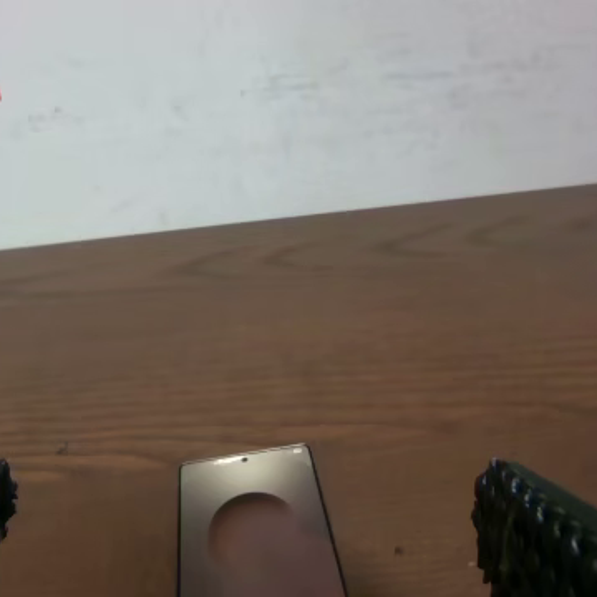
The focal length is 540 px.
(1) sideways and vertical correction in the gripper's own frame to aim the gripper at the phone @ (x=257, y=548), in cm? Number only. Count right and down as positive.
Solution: [0.7, 15.7]
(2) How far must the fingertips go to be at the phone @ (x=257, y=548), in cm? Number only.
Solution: 19.5
